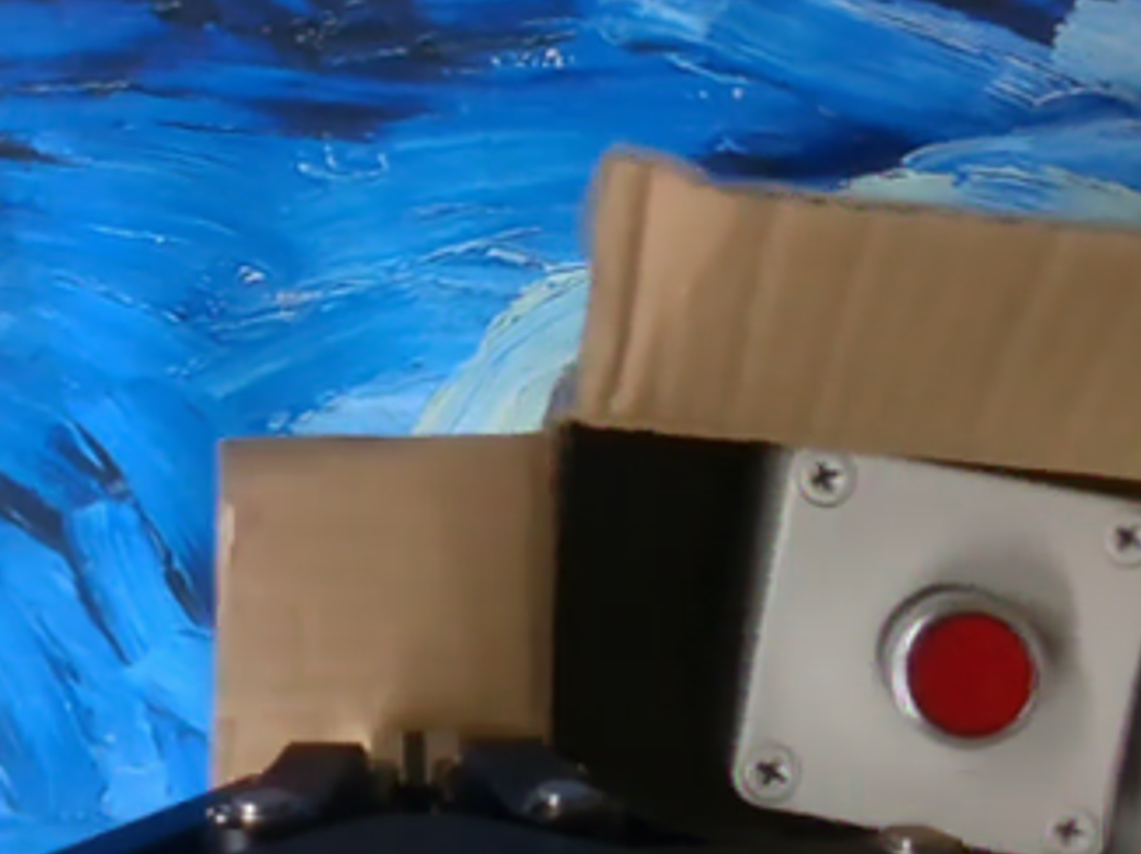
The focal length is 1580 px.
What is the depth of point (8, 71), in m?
0.411
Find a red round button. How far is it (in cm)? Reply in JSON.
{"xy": [971, 666], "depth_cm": 29.9}
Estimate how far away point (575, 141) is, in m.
0.401
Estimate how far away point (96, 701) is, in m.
0.412
